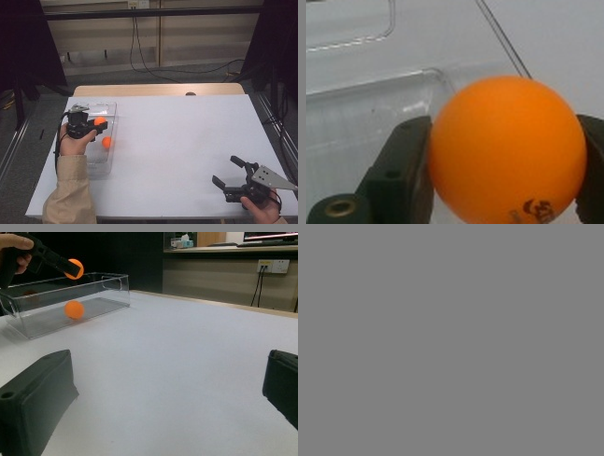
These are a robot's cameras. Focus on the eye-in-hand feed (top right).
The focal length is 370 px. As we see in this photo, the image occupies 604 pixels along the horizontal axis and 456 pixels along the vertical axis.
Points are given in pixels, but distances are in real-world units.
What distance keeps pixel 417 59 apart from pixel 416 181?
0.612 feet

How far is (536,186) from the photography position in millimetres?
73

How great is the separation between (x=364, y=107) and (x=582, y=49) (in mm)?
172

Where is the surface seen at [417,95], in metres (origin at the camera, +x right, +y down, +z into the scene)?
(-0.024, -0.011, 0.238)

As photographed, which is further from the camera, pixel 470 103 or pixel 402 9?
pixel 402 9

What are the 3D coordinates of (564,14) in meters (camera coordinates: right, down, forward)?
(0.093, -0.082, 0.307)

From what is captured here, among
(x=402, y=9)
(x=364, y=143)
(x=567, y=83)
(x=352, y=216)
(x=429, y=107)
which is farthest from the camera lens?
(x=402, y=9)

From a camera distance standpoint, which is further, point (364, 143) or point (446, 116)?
point (364, 143)

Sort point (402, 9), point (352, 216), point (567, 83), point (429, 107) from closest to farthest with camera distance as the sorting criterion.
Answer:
point (352, 216) → point (429, 107) → point (567, 83) → point (402, 9)

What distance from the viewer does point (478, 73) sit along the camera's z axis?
255 mm

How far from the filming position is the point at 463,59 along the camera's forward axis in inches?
10.26

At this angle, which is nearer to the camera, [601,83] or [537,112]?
[537,112]

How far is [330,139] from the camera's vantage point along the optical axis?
0.695 ft

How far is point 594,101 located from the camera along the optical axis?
254 millimetres

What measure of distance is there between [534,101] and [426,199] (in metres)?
0.034

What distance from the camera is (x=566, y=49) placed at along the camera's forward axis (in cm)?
28.2

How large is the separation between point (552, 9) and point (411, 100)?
0.510 ft

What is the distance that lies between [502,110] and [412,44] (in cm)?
20.0

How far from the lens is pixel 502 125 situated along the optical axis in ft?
0.230

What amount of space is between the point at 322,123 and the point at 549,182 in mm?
173

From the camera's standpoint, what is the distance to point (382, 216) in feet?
0.236

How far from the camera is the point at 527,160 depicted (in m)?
0.070

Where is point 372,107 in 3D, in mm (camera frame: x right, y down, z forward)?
(-51, -3, 228)
